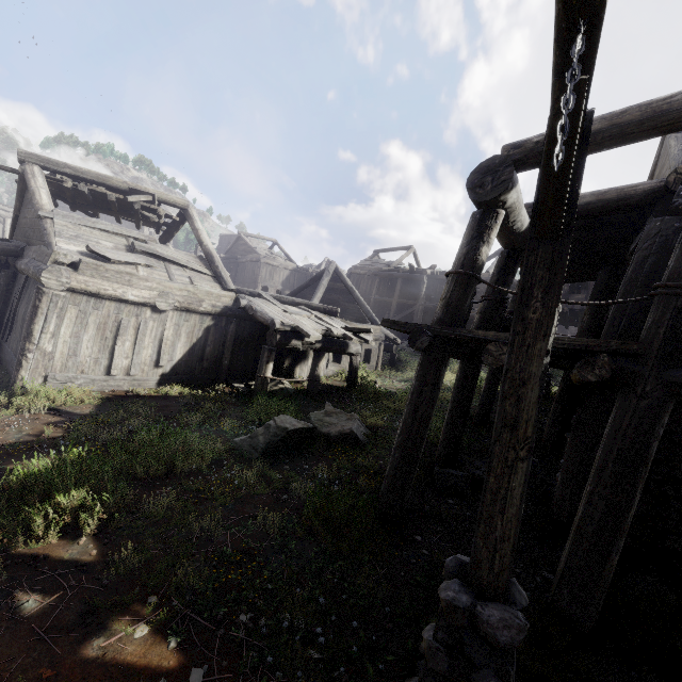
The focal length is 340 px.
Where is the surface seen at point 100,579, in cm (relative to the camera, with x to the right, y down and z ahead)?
(-252, 250, 358)

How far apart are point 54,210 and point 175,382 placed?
5.71m

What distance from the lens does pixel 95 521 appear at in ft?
13.5

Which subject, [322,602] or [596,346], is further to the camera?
[596,346]

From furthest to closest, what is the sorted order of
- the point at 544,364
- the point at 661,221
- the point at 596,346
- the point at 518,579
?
the point at 661,221 → the point at 518,579 → the point at 596,346 → the point at 544,364

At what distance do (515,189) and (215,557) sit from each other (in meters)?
5.94

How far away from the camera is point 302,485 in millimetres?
5941

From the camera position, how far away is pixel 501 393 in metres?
2.56

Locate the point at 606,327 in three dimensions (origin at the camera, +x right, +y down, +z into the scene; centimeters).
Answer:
(431, -22, 552)

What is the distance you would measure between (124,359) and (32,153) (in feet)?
24.0

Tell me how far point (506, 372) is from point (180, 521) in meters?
4.54

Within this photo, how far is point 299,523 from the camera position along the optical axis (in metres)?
5.02

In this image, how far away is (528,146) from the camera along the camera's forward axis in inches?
176

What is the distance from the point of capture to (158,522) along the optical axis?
4562 millimetres

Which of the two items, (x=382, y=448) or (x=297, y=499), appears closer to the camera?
(x=297, y=499)

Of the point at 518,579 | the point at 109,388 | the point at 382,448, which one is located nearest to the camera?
the point at 518,579

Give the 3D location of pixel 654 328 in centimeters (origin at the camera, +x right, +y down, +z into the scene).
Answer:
(322, -13, 349)

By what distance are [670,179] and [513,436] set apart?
577 centimetres

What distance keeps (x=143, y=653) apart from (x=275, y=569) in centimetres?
148

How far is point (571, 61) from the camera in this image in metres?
1.74

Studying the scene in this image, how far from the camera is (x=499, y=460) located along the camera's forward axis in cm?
254

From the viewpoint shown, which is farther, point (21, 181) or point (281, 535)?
point (21, 181)

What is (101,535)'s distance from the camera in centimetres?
416
